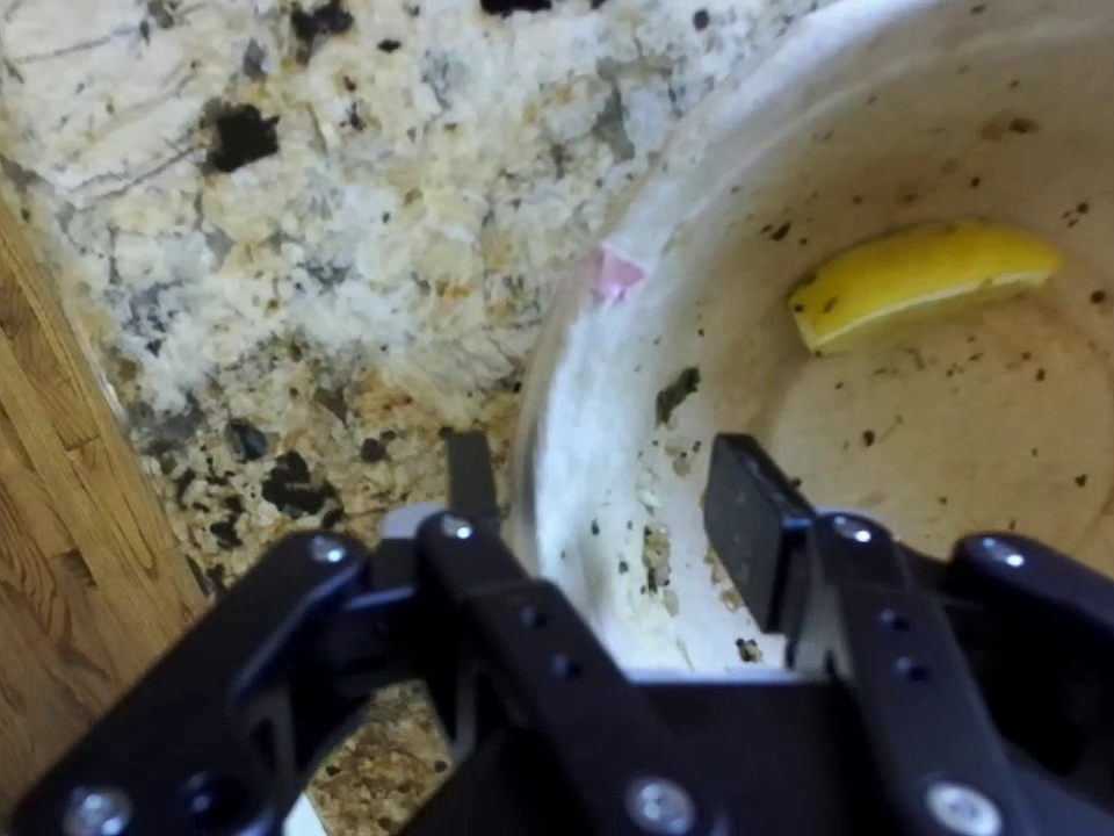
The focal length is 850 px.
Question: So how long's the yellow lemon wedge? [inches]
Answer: approx. 2.2 in

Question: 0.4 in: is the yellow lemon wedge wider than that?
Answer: yes

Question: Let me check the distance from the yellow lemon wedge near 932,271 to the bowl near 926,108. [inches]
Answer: approx. 1.6 in

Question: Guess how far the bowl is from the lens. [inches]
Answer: approx. 6.8 in

